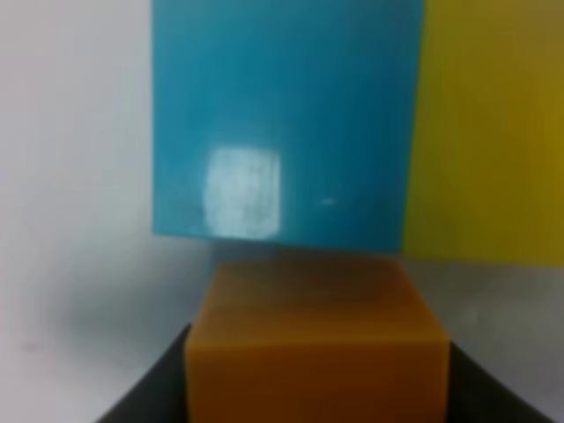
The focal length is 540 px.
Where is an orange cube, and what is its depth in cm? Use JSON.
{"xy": [315, 338], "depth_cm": 9.1}
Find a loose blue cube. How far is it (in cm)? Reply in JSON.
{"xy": [282, 115], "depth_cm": 8.7}
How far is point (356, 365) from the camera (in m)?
0.092
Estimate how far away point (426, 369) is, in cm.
9.2
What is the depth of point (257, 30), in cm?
8.5
